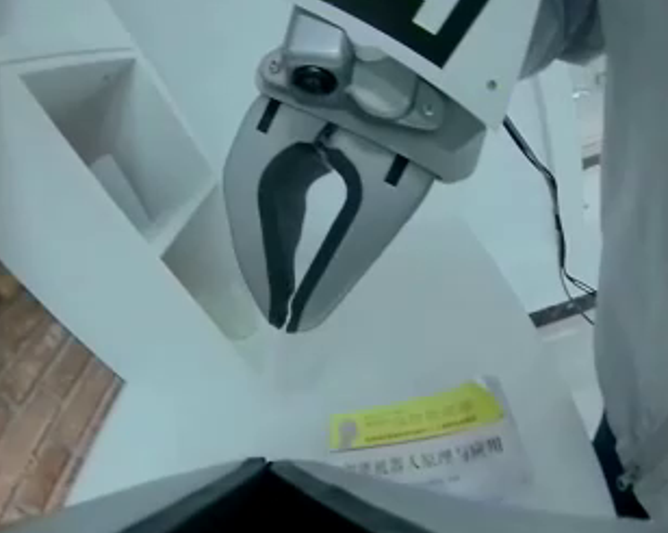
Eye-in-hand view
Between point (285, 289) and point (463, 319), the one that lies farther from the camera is point (463, 319).
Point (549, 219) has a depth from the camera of 0.808 metres.
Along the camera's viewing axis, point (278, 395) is 0.398 metres out.
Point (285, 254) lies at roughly 0.157 metres from the camera.
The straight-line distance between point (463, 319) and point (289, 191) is 0.318 metres.
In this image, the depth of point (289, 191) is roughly 0.167 metres.
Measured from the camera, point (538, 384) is 0.304 metres away.
